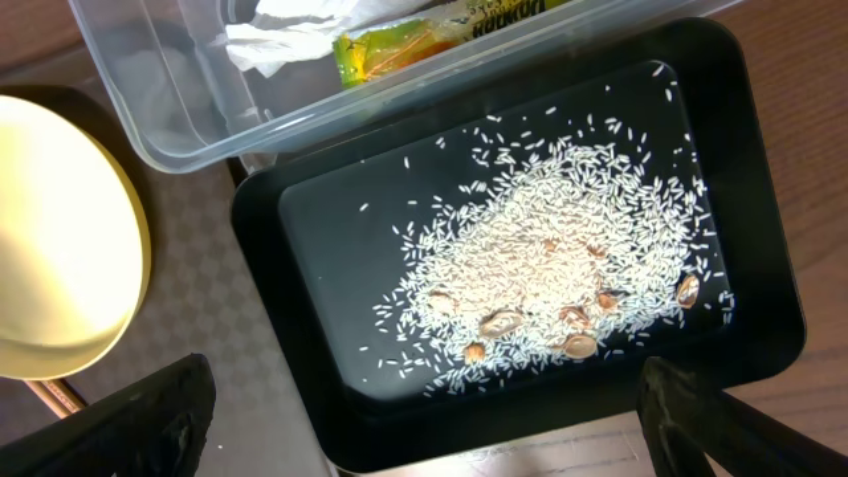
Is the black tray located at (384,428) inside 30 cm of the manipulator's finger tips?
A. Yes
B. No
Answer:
A
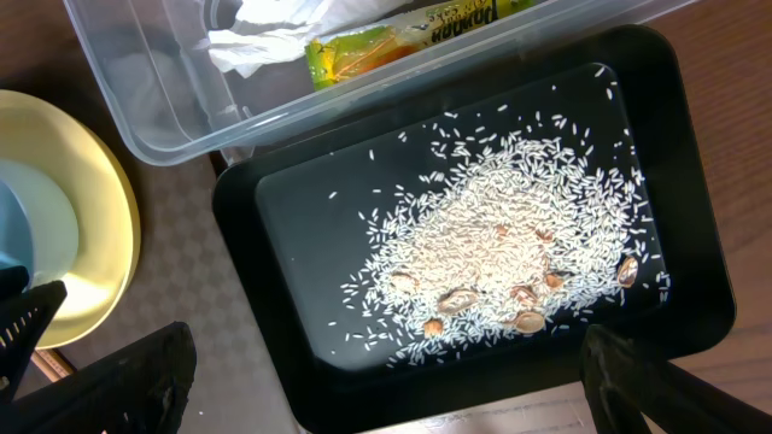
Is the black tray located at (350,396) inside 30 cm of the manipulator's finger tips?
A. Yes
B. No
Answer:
A
